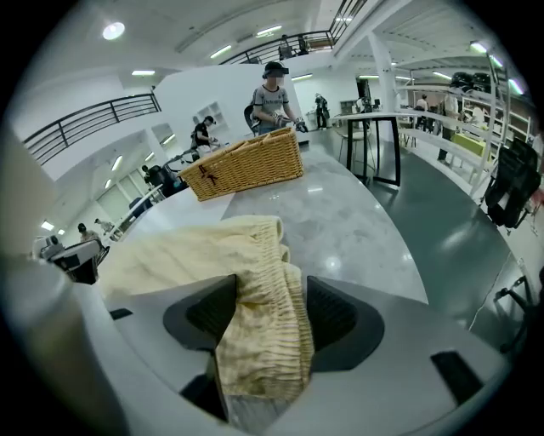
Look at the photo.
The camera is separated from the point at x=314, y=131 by 457.3 centimeters.
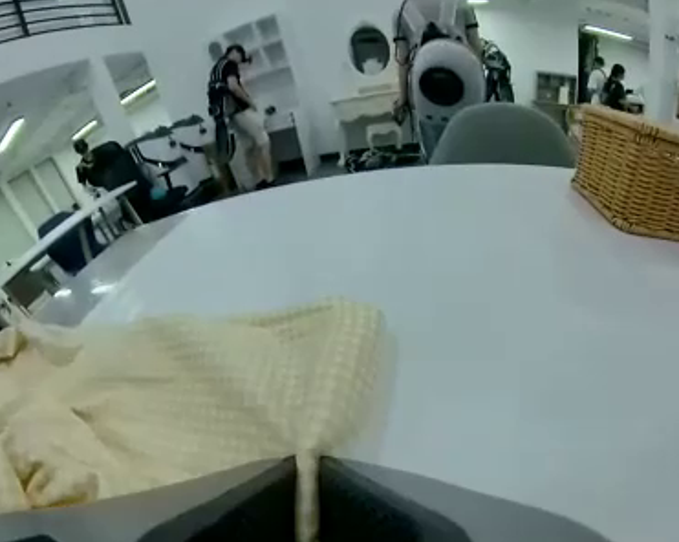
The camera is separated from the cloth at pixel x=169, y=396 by 11.6 centimeters.
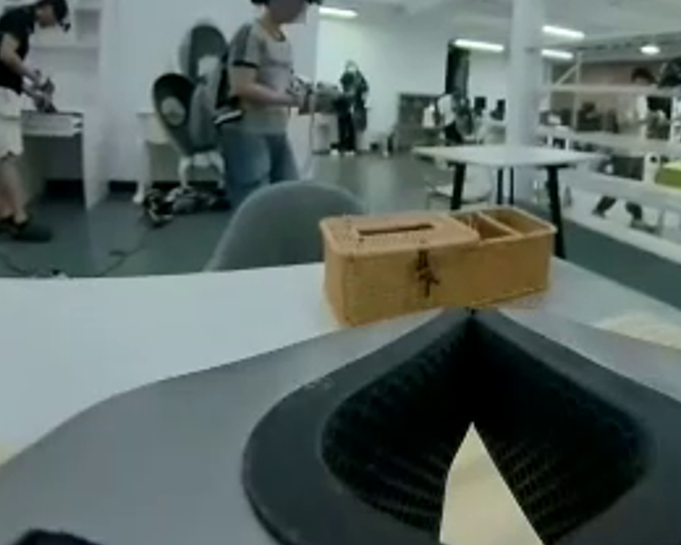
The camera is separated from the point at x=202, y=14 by 314.1 centimeters.
